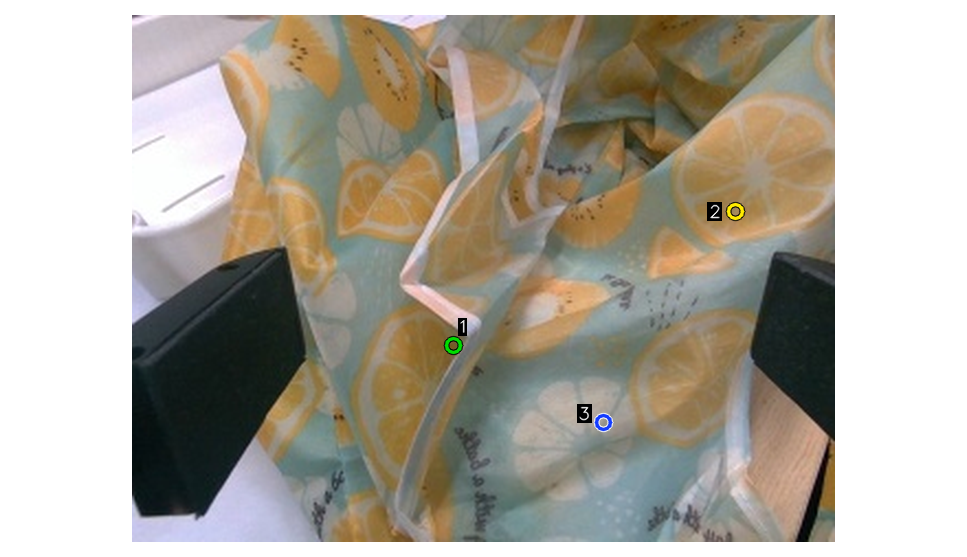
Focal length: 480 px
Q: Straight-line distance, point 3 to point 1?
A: approx. 2.0 inches
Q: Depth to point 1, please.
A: approx. 5.8 inches
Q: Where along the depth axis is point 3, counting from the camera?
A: approx. 5.6 inches
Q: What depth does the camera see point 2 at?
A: approx. 5.9 inches
